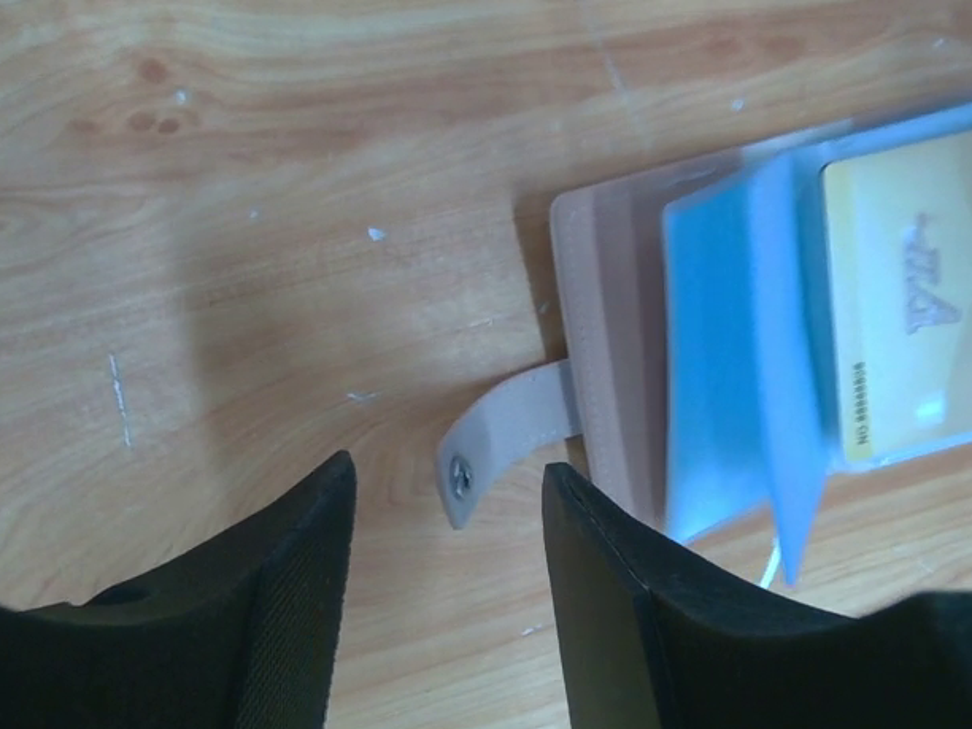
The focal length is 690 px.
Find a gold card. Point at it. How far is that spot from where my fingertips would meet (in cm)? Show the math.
Where the fingertips would meet: at (448, 473), depth: about 14.9 cm
Gold card: at (918, 199), depth: about 18.1 cm
Forward = object depth - fingertip depth = 18.1 - 14.9 = 3.2 cm
Right of the fingertips: about 12.5 cm
Down from the fingertips: about -6.9 cm
Distance = sqrt(forward^2 + right^2 + down^2) = sqrt(3.2^2 + 12.5^2 + (-6.9)^2) = 14.6 cm
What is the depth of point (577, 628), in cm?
10.9
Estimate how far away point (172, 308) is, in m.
0.157
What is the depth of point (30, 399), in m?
0.153
